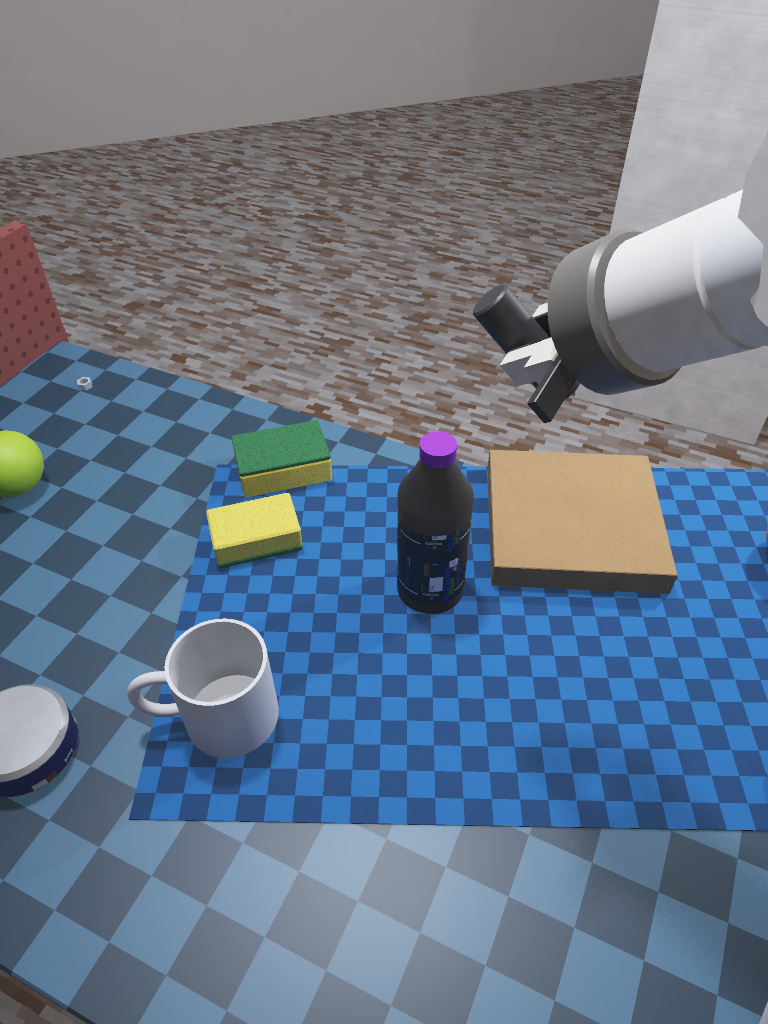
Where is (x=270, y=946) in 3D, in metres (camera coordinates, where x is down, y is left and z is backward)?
(0.303, 0.079, -0.537)

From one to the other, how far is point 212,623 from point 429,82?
373.1cm

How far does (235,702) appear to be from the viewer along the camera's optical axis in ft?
1.89

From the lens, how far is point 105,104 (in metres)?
3.29

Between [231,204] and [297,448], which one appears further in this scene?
[231,204]

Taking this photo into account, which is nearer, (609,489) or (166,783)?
(166,783)

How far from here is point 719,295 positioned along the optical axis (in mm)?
315

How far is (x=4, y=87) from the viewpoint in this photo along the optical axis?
123.49 inches

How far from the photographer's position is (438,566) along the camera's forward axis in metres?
0.68

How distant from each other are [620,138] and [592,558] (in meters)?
3.27

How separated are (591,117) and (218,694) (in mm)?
3692

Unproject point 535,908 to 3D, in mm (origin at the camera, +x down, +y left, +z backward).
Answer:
(284, -109, -552)

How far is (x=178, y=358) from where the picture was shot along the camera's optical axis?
2287 mm

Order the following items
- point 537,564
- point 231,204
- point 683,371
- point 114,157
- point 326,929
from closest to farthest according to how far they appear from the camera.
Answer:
point 326,929
point 537,564
point 683,371
point 231,204
point 114,157

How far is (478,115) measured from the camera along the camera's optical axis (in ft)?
11.83

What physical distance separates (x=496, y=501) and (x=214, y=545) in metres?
0.29

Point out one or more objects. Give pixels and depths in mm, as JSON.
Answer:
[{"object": "sponge", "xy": [254, 530], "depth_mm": 762}]

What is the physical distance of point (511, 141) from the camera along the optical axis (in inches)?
133.44
